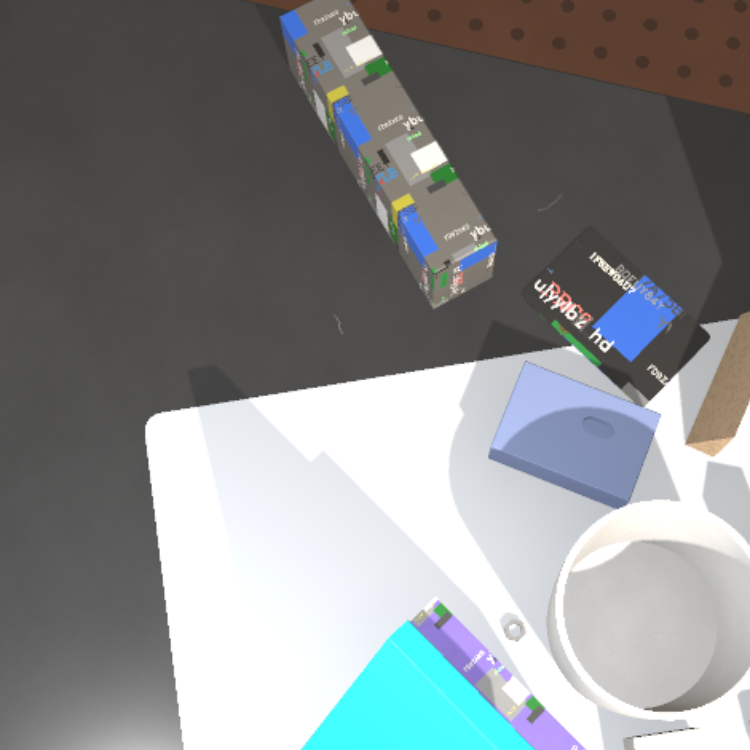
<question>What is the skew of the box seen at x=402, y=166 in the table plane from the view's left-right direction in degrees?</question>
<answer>61 degrees.</answer>
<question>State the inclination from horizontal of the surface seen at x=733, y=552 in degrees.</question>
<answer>88 degrees.</answer>
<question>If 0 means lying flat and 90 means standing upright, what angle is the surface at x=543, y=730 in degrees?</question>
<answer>0 degrees.</answer>
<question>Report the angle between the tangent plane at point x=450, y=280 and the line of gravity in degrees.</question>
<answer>0 degrees.</answer>
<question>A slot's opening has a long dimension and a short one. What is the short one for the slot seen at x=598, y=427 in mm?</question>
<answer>8 mm.</answer>
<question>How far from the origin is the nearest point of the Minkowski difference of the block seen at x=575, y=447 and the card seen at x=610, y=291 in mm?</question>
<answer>8 mm.</answer>
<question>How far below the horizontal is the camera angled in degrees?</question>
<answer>75 degrees.</answer>
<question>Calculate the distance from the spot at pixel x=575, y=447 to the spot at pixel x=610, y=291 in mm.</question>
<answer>96 mm.</answer>
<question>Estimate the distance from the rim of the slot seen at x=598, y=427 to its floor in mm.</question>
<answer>5 mm.</answer>
